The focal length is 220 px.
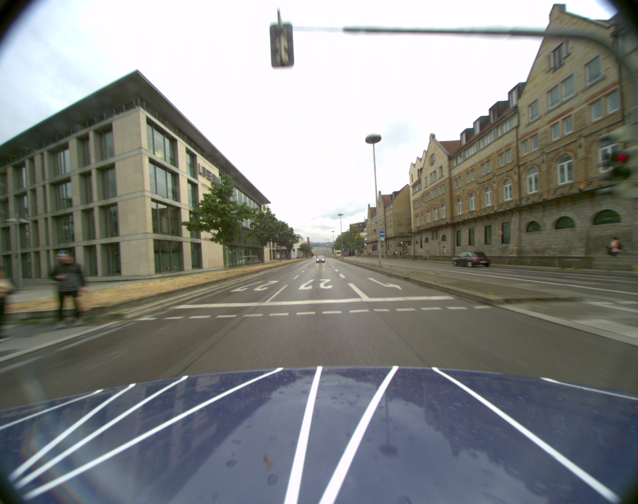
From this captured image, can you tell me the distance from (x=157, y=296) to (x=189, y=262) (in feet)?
62.4

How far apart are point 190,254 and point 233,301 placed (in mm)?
20118

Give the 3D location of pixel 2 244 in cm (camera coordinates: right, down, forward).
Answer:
(-4251, -127, 3000)

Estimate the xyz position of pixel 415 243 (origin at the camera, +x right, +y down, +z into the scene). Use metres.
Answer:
(21.04, -2.42, 49.45)

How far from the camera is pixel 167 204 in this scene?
2207 centimetres

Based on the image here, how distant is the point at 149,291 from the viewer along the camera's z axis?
29.8ft

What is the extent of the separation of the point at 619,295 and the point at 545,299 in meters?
3.75

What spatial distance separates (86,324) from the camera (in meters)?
5.79

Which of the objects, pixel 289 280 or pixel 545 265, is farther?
pixel 545 265

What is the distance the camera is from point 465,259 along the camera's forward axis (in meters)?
21.5

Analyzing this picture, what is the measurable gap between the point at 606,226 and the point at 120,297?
29198 millimetres

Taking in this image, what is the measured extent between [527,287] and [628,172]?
7025 mm

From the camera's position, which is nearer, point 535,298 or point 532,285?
point 535,298

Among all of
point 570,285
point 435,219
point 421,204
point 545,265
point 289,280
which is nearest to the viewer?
point 570,285

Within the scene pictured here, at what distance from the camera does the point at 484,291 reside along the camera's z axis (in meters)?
7.85

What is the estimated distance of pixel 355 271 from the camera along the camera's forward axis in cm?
2023

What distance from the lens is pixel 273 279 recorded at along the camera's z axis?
16.0 meters

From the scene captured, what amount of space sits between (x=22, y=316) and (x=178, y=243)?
19517 millimetres

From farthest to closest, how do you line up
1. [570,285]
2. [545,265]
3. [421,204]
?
[421,204] → [545,265] → [570,285]

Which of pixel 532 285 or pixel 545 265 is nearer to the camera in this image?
pixel 532 285

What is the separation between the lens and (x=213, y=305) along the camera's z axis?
799 centimetres

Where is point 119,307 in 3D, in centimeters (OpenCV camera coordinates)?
(-572, 152, 640)

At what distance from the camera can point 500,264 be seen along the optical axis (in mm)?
18996
